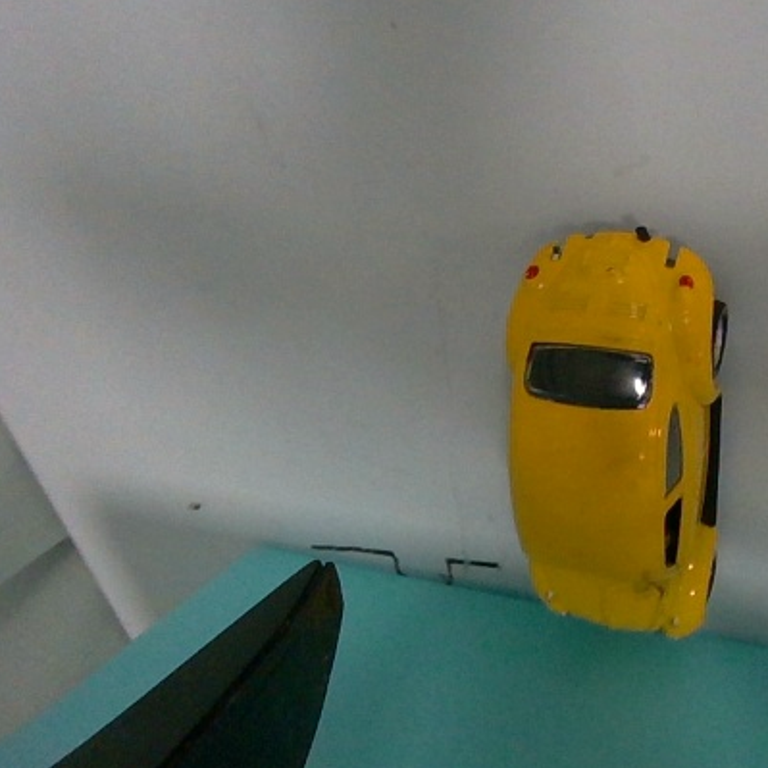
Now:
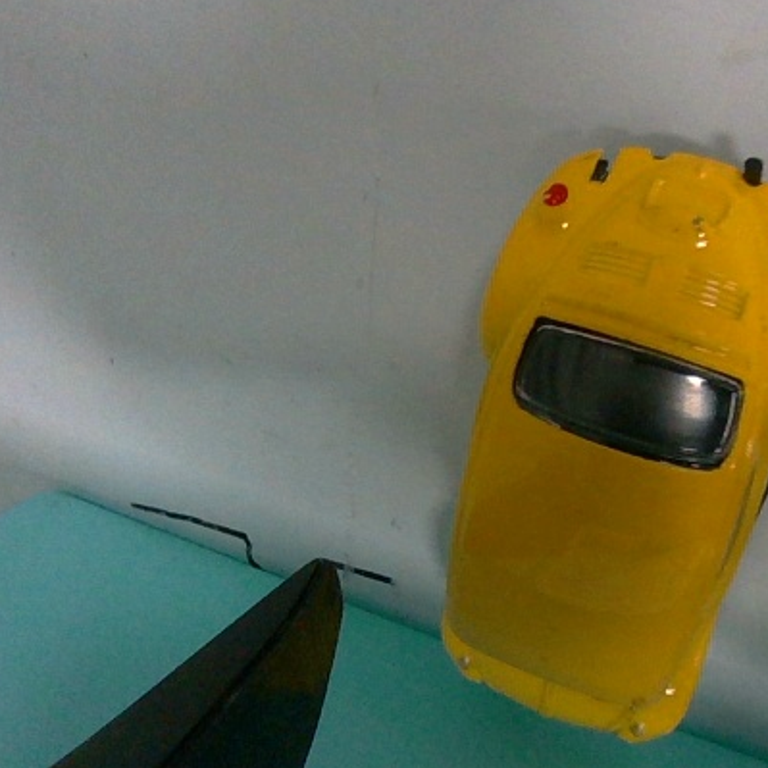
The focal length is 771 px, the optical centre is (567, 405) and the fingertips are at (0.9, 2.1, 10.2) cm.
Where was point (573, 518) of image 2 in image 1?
[576, 461]
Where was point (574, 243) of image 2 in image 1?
[545, 297]
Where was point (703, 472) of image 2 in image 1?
[639, 411]
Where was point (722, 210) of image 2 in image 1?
[625, 260]
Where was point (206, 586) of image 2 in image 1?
[365, 596]
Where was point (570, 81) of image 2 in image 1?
[533, 204]
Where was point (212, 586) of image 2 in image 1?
[368, 595]
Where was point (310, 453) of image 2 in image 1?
[425, 480]
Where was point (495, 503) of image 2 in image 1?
[531, 463]
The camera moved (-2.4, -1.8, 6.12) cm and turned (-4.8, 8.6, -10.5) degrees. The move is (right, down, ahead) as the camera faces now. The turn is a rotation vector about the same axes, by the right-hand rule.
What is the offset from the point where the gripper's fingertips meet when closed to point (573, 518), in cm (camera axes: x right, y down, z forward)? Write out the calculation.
Same point in image 1: (576, 461)
Lens distortion: small
Without the rotation = (576, 461) rotated by (4.8, -8.6, 10.5) degrees = (456, 387)
Disparity in y = 387 − 518 = -131 px
Pixels from centre = 387 − 405 = -18 px
Depth = (focal length × move down − pixels from centre × move ahead) / disparity = (771 × (-1.8) − (-18) × 6.12) / (-131) = (-1387.8 − (-110.16)) / (-131) = -1277.64 / (-131) = 9.8 cm
Right of the camera = (x − centre x) × depth / focal length = (573 − 567) × 9.8 / 771 = 0.1 cm
Down from the camera = (y − centre y) × depth / focal length = (518 − 405) × 9.8 / 771 = 1.4 cm
From the fingertips = (right, down, depth) − fingertips = (0.1, 1.4, 9.8) − (0.9, 2.1, 10.2) = (-0.8, -0.7, -0.4) cm
Between the fingers? yes
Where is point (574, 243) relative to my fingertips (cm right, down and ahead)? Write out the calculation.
Same point in image 1: (545, 297)
Lens distortion: small
Without the rotation = (545, 297) rotated by (4.8, -8.6, 10.5) degrees = (454, 215)
Disparity in x = 454 − 574 = -120 px
Pixels from centre = 454 − 567 = -113 px
Depth = (focal length × move right − pixels from centre × move ahead) / disparity = (771 × (-2.4) − (-113) × 6.12) / (-120) = (-1850.4 − (-691.56)) / (-120) = -1158.84 / (-120) = 9.7 cm
Right of the camera = (x − centre x) × depth / focal length = (574 − 567) × 9.7 / 771 = 0.1 cm
Down from the camera = (y − centre y) × depth / focal length = (243 − 405) × 9.7 / 771 = -2.0 cm
From the fingertips = (right, down, depth) − fingertips = (0.1, -2.0, 9.7) − (0.9, 2.1, 10.2) = (-0.8, -4.1, -0.5) cm
Between the fingers? no
